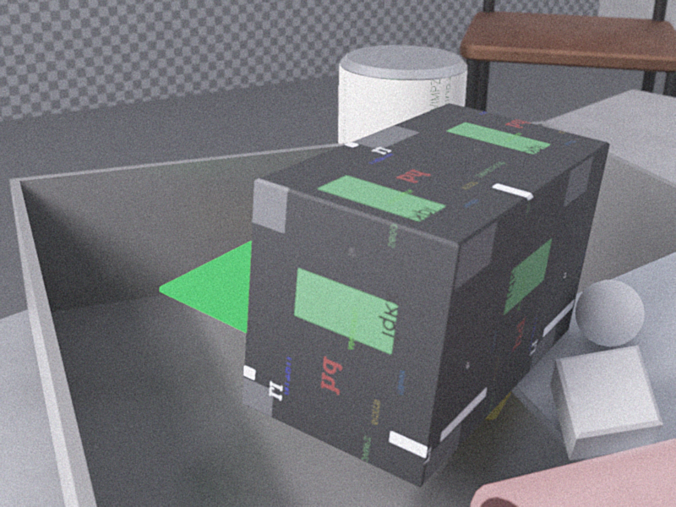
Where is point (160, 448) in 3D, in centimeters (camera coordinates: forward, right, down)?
(36.7, -7.1, 7.8)

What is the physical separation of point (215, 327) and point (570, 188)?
0.214 m

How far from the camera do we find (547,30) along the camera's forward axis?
6.366 ft

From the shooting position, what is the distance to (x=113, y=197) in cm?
45.8

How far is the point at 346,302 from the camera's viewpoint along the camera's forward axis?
0.260 metres

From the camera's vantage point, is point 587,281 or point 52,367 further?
point 587,281

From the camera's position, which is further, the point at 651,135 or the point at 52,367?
the point at 651,135

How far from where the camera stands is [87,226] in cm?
45.8

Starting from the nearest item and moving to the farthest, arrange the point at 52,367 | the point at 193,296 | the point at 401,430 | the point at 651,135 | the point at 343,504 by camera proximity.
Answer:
the point at 401,430 → the point at 52,367 → the point at 343,504 → the point at 193,296 → the point at 651,135

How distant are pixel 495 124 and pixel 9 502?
0.227 metres

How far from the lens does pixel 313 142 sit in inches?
107.41

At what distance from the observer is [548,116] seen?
118.85 inches

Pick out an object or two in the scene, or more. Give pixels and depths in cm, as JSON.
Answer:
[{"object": "box", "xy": [415, 280], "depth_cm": 24.5}]

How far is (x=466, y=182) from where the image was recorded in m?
0.277

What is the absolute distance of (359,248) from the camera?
25.2 cm

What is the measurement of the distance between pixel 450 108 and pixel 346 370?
13.0 cm

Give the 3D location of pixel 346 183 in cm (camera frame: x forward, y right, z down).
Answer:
(26.7, 0.3, -2.0)

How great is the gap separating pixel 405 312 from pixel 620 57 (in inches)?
63.83
